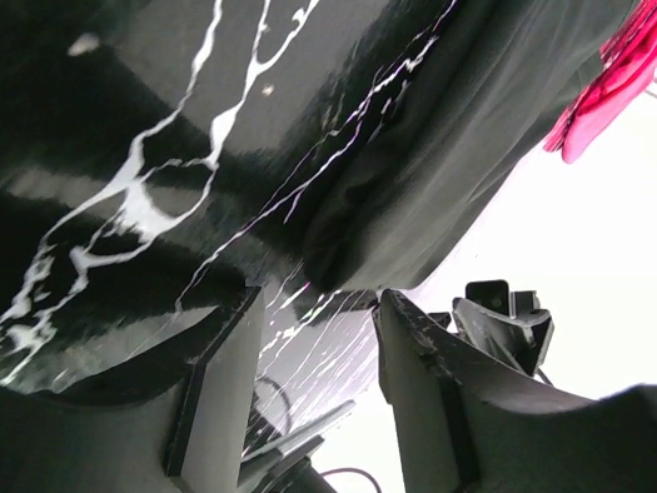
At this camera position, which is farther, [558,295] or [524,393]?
[558,295]

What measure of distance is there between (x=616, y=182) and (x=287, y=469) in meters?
0.683

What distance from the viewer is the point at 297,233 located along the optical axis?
15.2cm

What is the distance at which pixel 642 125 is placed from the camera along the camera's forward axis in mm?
801

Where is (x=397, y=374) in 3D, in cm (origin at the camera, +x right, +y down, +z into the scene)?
(1.8, 3.3, 12.7)

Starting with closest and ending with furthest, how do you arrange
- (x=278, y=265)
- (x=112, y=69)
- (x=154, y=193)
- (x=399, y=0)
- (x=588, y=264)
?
(x=112, y=69)
(x=154, y=193)
(x=399, y=0)
(x=278, y=265)
(x=588, y=264)

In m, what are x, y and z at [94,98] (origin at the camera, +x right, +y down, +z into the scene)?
(-0.032, -0.021, 0.066)

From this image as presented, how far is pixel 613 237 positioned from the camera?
785 millimetres

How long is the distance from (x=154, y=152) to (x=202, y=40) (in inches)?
0.79

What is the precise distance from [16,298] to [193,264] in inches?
1.66

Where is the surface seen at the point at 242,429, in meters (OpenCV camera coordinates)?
(-0.024, 0.051, 0.135)

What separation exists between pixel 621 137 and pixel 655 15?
298 mm

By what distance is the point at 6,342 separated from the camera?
0.083 m

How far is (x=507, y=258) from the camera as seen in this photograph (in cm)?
82.5

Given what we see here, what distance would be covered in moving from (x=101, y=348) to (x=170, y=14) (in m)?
0.074

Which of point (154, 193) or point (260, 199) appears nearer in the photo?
point (154, 193)

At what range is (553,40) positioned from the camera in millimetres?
182

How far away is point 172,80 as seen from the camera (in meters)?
0.076

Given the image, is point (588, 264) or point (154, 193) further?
point (588, 264)

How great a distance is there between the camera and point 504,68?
151 mm

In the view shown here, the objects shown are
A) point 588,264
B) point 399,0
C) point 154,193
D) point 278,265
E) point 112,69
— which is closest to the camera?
point 112,69

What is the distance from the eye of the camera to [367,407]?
811mm

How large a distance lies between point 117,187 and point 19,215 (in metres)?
0.016
